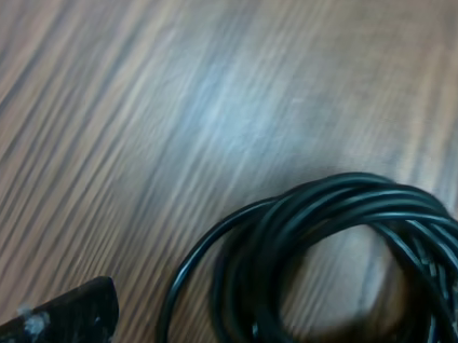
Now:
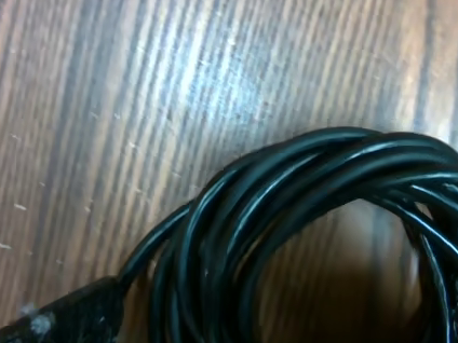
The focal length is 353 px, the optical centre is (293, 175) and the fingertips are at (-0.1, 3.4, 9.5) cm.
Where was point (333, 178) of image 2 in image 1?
[356, 208]
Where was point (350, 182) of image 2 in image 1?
[368, 212]
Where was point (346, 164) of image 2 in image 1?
[367, 199]
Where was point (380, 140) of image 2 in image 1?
[393, 187]
